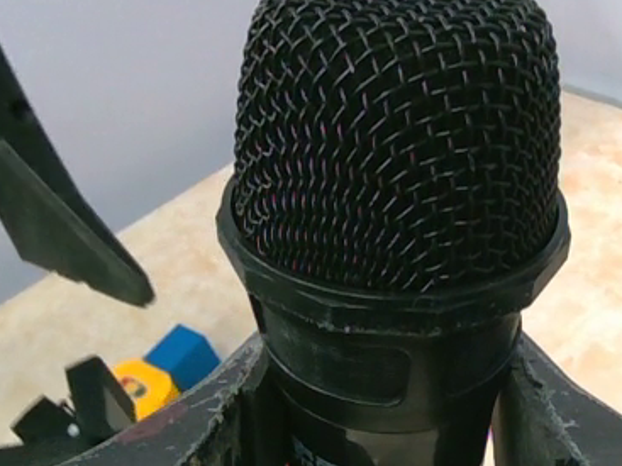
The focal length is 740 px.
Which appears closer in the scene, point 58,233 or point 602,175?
point 58,233

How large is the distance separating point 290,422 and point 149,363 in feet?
1.46

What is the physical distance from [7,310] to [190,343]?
0.26 metres

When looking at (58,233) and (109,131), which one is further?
(109,131)

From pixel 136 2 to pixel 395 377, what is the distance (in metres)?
0.71

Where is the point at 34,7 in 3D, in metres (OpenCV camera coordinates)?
(-0.246, -0.203, 0.703)

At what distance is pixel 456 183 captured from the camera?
0.09 meters

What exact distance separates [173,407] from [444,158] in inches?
1.95

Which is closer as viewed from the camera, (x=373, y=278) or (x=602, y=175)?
(x=373, y=278)

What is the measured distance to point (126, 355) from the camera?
616 millimetres

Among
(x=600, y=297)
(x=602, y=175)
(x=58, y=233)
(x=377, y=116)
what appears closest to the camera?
(x=377, y=116)

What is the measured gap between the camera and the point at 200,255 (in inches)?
27.28

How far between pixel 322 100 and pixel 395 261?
2.2 cm

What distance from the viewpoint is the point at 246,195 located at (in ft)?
0.34

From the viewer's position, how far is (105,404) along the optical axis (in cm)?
24.3

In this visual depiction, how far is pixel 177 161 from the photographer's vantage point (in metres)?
0.83

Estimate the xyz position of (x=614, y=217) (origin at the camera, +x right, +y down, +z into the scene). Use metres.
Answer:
(0.239, -0.012, 0.552)

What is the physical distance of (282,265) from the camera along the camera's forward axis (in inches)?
3.93

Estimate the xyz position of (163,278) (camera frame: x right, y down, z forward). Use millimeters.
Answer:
(-129, 41, 683)

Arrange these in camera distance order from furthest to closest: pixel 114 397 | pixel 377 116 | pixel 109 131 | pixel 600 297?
pixel 109 131 > pixel 600 297 > pixel 114 397 > pixel 377 116

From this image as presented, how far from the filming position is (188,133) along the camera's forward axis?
82.6 cm

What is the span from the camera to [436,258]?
9.2cm

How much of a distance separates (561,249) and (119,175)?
29.32 inches
